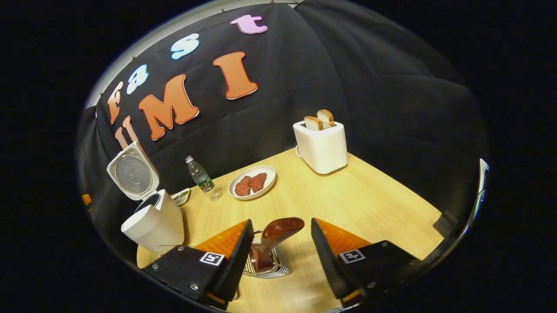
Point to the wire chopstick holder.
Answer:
(266, 269)

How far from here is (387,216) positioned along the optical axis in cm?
21.1

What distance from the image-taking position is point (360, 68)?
1.435 ft

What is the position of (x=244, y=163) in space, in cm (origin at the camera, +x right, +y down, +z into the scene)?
(-18.8, 2.2, 74.6)

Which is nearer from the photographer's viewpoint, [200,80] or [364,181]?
[364,181]

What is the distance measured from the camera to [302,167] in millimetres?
532

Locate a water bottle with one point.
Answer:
(200, 176)

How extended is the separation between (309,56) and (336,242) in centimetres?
83.1

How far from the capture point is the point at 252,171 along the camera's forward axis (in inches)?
23.76

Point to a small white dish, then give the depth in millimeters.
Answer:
(181, 196), 615 millimeters

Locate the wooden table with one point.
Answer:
(370, 204)

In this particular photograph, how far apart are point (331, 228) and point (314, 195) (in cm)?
26.7

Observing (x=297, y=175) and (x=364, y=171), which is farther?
(x=297, y=175)

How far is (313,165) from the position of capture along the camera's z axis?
1.478 feet

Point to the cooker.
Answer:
[152, 219]

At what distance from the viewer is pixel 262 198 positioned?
43.7 centimetres

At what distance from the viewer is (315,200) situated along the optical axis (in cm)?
35.2

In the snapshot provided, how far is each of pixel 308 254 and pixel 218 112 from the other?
70.2 cm

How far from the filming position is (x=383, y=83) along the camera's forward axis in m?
0.39

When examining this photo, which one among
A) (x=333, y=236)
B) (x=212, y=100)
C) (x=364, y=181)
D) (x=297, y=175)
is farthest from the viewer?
(x=212, y=100)

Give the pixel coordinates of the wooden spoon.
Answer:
[278, 228]

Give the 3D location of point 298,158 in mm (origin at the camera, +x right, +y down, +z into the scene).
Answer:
(86, -8, 610)

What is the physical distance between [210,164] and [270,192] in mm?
441
